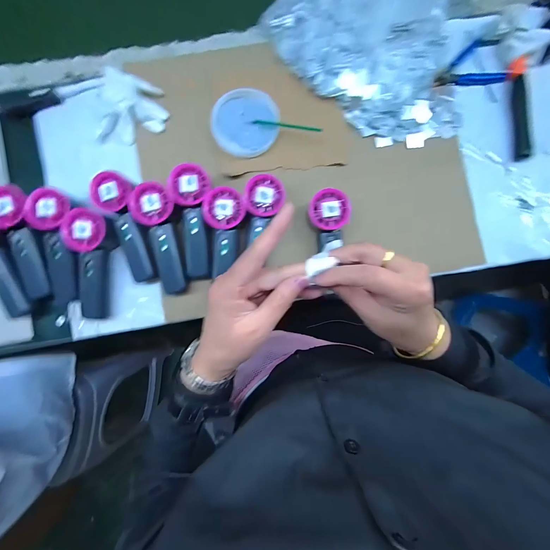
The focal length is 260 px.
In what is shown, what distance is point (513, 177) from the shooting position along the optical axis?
0.426 metres

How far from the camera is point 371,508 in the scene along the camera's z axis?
153 mm

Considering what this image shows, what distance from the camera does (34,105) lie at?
0.415m

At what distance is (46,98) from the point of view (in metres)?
0.410

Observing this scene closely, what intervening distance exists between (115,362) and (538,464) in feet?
3.382

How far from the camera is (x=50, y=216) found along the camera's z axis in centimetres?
36.1

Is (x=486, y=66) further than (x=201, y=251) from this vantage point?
Yes

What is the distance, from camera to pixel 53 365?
23.37 inches

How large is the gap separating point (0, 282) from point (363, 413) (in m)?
0.500

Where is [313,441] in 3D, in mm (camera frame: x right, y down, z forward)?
(31, 134, 212)

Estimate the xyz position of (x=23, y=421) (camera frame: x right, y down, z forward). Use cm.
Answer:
(-49.6, 28.9, 52.2)

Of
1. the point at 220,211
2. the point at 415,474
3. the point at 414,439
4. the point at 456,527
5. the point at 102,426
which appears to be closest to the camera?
the point at 456,527

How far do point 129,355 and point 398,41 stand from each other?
112.3 cm

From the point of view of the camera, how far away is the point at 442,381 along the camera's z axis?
242mm

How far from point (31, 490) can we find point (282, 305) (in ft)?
2.172

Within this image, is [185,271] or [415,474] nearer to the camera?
[415,474]

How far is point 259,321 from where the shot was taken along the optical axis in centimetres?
23.9

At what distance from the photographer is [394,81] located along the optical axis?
400mm

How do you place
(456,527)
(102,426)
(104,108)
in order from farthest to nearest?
(102,426) → (104,108) → (456,527)

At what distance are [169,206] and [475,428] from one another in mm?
400

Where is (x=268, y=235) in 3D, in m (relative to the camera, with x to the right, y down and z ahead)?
(-0.005, -0.032, 0.217)

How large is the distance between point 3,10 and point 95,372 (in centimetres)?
92.1
